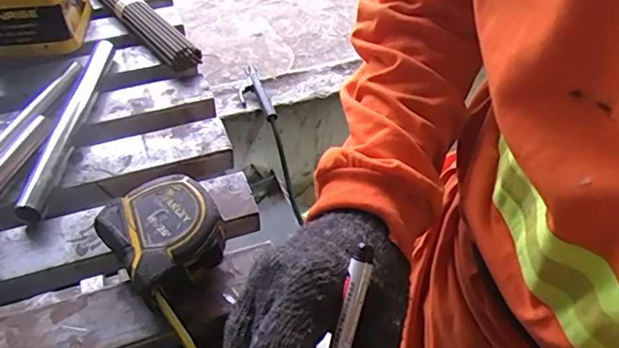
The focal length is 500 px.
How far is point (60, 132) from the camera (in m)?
0.45
